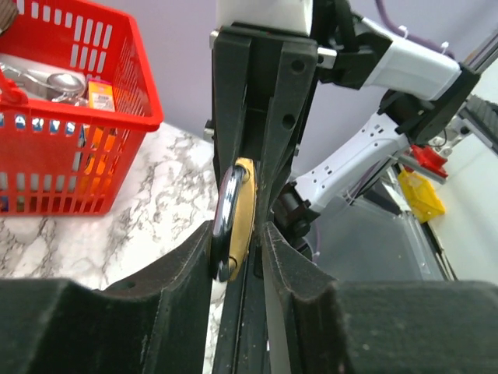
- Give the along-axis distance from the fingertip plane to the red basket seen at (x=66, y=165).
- 19.7 centimetres
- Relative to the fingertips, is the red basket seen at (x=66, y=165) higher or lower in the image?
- Higher
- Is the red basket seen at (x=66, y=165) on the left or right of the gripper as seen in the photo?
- Left
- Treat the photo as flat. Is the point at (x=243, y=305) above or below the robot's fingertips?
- Below
